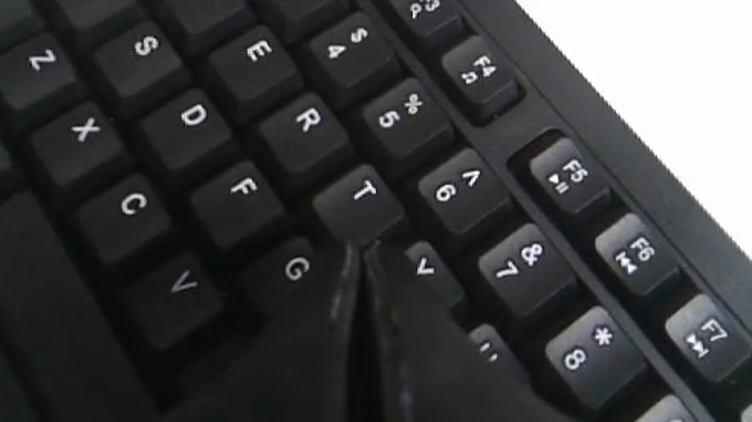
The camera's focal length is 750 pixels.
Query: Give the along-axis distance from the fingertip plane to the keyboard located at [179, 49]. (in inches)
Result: About 2.2 inches along the axis.
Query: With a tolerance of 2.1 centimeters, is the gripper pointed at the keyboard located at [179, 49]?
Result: No
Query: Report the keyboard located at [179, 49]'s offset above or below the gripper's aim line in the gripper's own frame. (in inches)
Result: Move the gripper 1.3 inches up.
